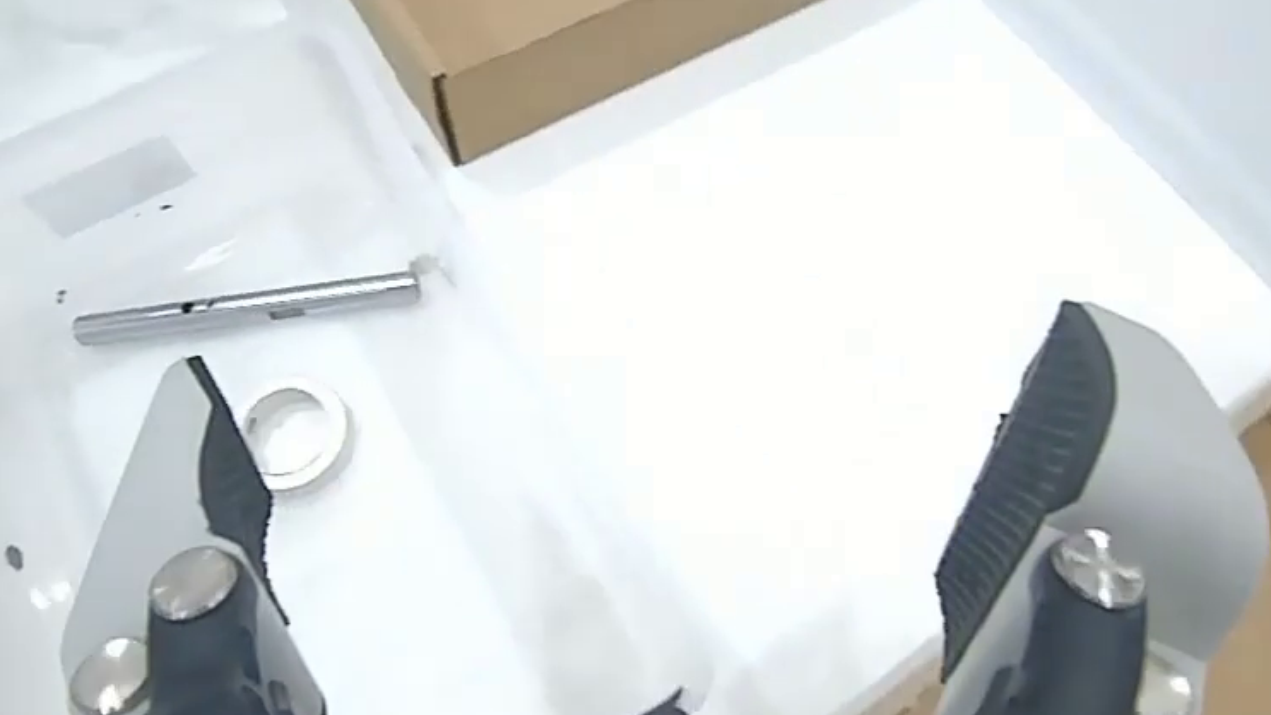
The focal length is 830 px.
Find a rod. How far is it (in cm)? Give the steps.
Location: (247, 307)
Edge pixels: (74, 333), (419, 282)
Apparent span = sqrt((419 - 74)^2 + (333 - 282)^2) = 349 px
Actual span ≈ 15.1 cm
Depth = focal length * actual span / apparent span = 830 * 15.1 / 349 = 35.9 cm
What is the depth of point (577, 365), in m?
0.370
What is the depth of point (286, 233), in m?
0.395
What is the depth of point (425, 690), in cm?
31.0
